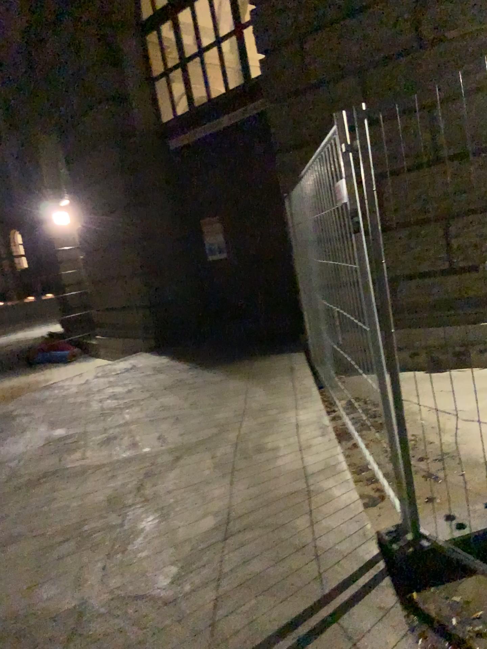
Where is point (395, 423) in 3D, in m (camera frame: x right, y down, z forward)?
(0.65, 0.45, 2.31)

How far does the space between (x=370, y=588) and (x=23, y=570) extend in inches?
67.3

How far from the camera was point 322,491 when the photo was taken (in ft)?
9.68

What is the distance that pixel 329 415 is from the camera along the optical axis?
4000 millimetres

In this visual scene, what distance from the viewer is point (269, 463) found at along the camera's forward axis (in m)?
3.39

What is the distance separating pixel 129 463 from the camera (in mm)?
3764

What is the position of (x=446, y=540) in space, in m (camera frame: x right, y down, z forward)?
(0.83, 0.91, 2.20)

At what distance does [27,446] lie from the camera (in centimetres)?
452

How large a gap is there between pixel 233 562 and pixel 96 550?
0.78 metres

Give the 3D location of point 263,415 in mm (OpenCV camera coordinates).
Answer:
(169, 775, 4262)

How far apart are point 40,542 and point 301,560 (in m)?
1.48

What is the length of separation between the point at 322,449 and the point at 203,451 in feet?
2.74

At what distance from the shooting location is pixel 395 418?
7.56ft

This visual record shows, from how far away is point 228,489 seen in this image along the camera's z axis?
3143 millimetres

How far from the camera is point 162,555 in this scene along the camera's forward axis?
262 cm

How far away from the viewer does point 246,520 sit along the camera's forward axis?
110 inches
